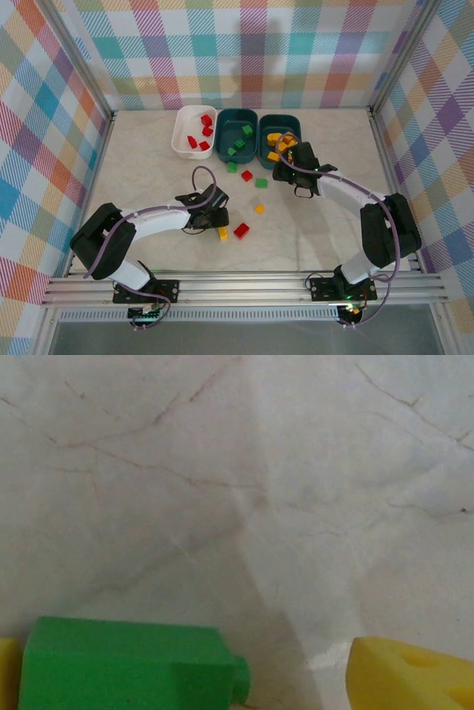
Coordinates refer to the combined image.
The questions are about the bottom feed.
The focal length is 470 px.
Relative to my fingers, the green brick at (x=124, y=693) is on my left.
